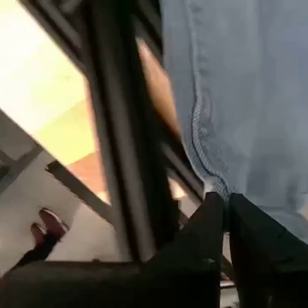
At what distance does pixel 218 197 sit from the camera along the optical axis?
0.097m

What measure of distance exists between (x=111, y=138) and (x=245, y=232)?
6.6 centimetres

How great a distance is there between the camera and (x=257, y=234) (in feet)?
0.218

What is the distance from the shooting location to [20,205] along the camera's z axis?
1.981m

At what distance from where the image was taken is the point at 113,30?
0.122 m

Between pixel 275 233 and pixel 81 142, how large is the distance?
0.788ft

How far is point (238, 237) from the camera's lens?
0.259 ft

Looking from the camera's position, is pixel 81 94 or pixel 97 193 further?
pixel 97 193

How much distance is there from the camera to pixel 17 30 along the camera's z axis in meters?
0.221

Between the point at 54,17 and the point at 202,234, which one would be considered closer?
the point at 202,234

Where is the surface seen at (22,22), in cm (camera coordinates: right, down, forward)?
(-9.5, -9.6, 21.5)

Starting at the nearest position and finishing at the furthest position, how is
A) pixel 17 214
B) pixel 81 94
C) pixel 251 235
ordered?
pixel 251 235
pixel 81 94
pixel 17 214

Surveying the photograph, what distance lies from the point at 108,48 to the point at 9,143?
1564 mm

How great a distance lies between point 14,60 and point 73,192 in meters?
1.542

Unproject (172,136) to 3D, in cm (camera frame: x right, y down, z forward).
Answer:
(1.5, -1.4, 22.1)

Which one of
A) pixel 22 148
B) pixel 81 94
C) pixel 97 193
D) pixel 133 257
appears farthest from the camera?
pixel 22 148

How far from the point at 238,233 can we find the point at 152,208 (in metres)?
0.038

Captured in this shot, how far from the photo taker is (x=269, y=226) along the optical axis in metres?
0.070

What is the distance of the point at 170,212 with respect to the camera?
11.0cm

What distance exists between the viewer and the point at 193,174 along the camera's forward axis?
24.0 centimetres

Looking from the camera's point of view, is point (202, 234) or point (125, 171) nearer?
point (202, 234)

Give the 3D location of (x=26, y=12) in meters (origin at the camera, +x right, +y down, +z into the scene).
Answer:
(-0.090, -0.100, 0.209)
